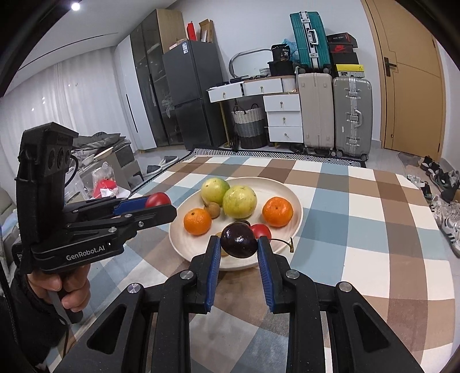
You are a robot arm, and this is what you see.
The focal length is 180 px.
Q: With the gripper camera view in mind, would the dark plum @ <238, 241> be narrower than 4.3 centimeters?
A: Yep
Q: relative to the camera, is the cream plate @ <187, 245> farther or closer than the dark plum?
A: farther
Q: Against the red tomato @ <261, 229>, is the cream plate @ <187, 245> positioned right or left in this shot?
A: left
Q: Would you say the red tomato @ <261, 229> is closer to the viewer than the dark plum, or farther from the viewer?
A: farther
